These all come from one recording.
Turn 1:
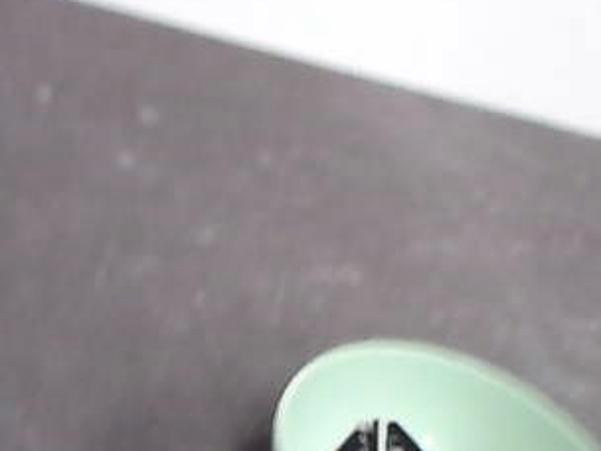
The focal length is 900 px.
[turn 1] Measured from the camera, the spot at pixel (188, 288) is 46.1 cm away.
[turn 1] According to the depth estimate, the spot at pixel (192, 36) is 79.5 cm from the camera.
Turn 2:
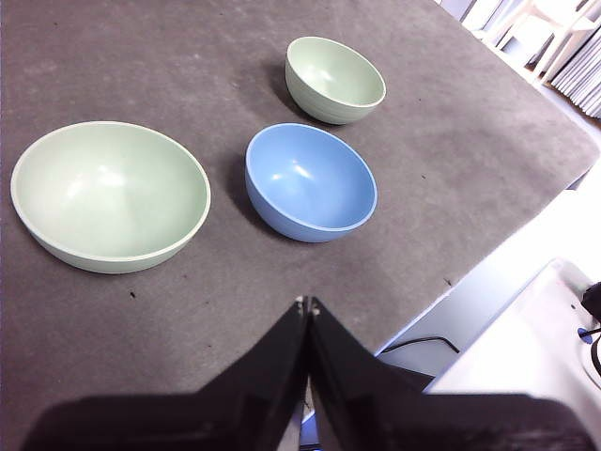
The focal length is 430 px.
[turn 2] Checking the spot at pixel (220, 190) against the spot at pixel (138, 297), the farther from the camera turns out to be the spot at pixel (220, 190).
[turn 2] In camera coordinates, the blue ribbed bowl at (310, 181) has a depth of 47.9 cm.
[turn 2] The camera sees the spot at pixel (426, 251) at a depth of 49.2 cm.
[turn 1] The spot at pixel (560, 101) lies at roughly 90.6 cm from the camera.
